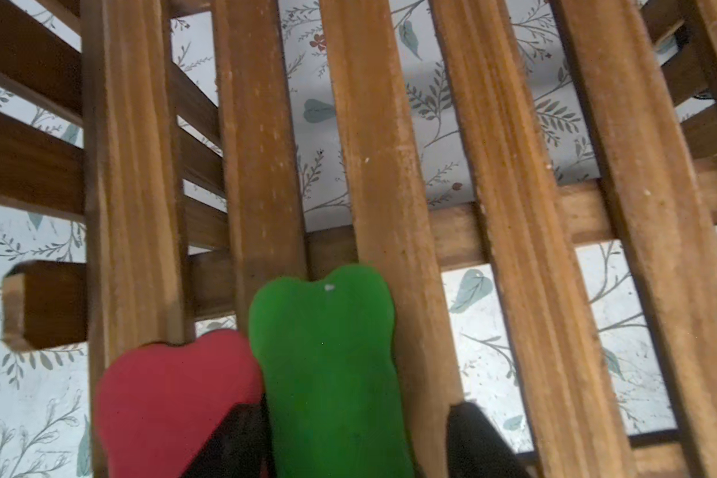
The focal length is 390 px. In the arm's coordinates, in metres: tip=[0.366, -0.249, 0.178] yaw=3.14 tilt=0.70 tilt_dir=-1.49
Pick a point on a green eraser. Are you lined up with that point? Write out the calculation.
Green eraser: pixel (323, 366)
Spot straight below the gripper: (349, 422)
Offset right in the picture: about -0.007 m
Offset up in the picture: about 0.013 m
Picture right, in the arm's axes = (cos(yaw), sin(yaw)) = (cos(3.14), sin(3.14)) = (-1.000, 0.002)
Picture up, in the arm's axes = (-sin(yaw), cos(yaw)) = (-0.002, -1.000)
Move = offset right * picture right + offset up * picture up = -0.007 * (-1.000, 0.002) + 0.013 * (-0.002, -1.000) = (0.007, -0.013) m
Target = tip + move = (0.366, -0.249) + (0.007, -0.013) = (0.373, -0.262) m
Distance to move = sqrt(0.007^2 + (-0.013)^2) = 0.015 m
Lined up (within 0.02 m)? 0.015 < 0.02, so yes
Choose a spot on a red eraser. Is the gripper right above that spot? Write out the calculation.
Red eraser: pixel (168, 396)
Spot straight below the gripper: (349, 422)
Offset right in the picture: about -0.046 m
Offset up in the picture: about 0.006 m
Picture right, in the arm's axes = (cos(yaw), sin(yaw)) = (cos(3.14), sin(3.14)) = (-1.000, 0.002)
Picture up, in the arm's axes = (-sin(yaw), cos(yaw)) = (-0.002, -1.000)
Move = offset right * picture right + offset up * picture up = -0.046 * (-1.000, 0.002) + 0.006 * (-0.002, -1.000) = (0.046, -0.006) m
Target = tip + move = (0.366, -0.249) + (0.046, -0.006) = (0.412, -0.255) m
Distance to move = sqrt(0.046^2 + (-0.006)^2) = 0.046 m
Lined up (within 0.02 m)? 0.046 >= 0.02, so no
